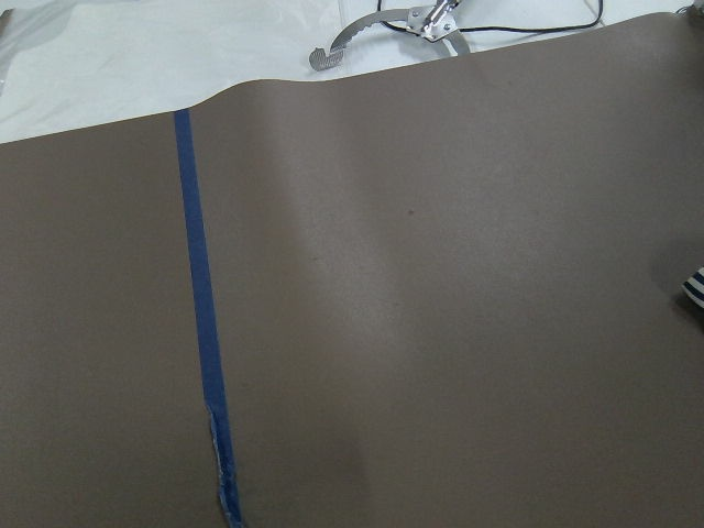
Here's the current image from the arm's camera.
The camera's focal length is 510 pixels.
nearer of the spot at [171, 117] and the spot at [169, 255]: spot at [169, 255]
measured depth of the spot at [287, 242] (centimetres): 28.3
the spot at [287, 242] ↔ the spot at [538, 81] distance (centimetres): 20.1
measured depth of the spot at [609, 102] (centimetres): 32.9
